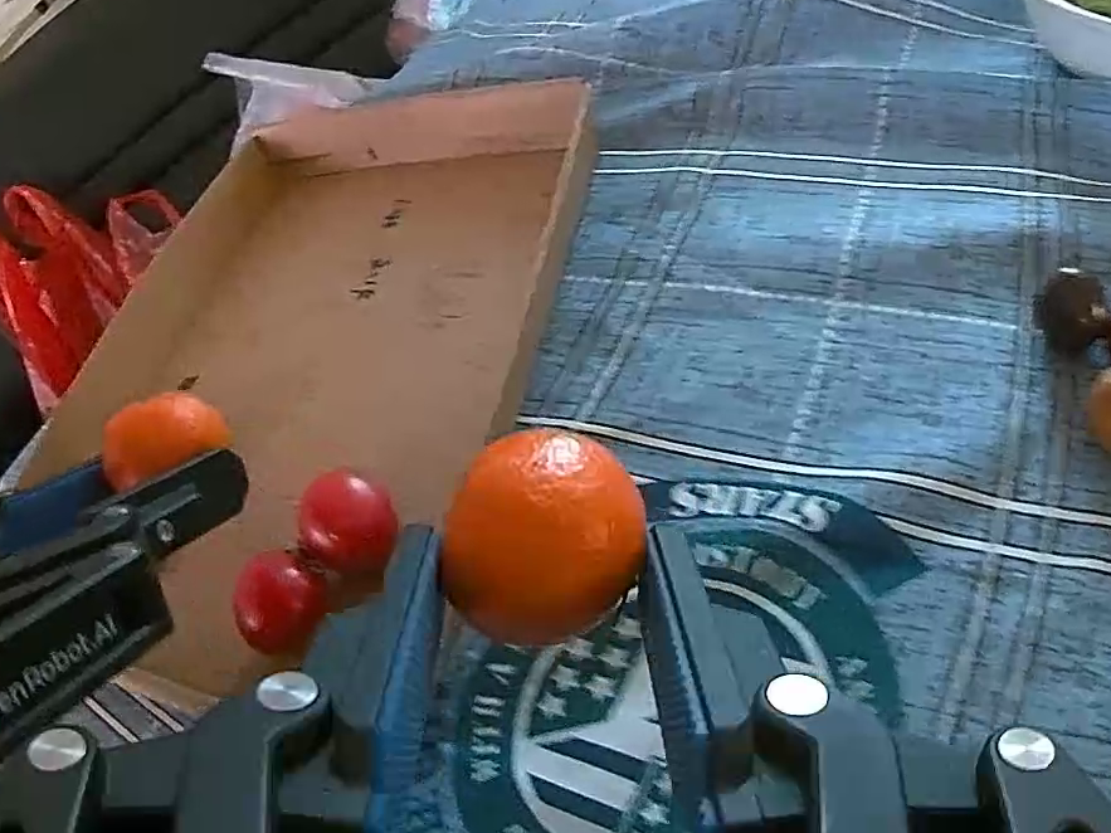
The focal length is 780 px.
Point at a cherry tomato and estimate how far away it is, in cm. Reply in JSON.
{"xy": [345, 527], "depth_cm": 22.8}
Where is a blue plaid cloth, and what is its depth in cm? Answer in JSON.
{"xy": [848, 170], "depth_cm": 30.2}
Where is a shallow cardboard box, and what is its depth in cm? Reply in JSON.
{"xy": [359, 283], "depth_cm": 34.7}
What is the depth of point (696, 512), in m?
0.225
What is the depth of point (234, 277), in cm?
38.5
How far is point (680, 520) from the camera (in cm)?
22.4
